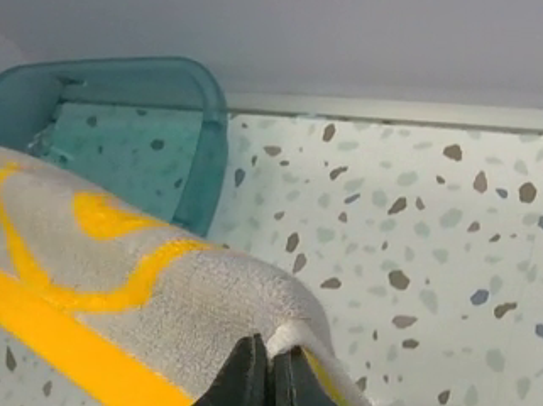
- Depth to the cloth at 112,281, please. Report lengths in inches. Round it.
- Approximately 7in
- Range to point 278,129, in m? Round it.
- Approximately 0.70m
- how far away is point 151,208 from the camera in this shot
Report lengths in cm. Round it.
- Approximately 73cm
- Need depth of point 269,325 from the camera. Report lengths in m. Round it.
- Approximately 0.14m
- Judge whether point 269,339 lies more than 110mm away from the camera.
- Yes
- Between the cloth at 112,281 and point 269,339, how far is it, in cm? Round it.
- Approximately 6cm
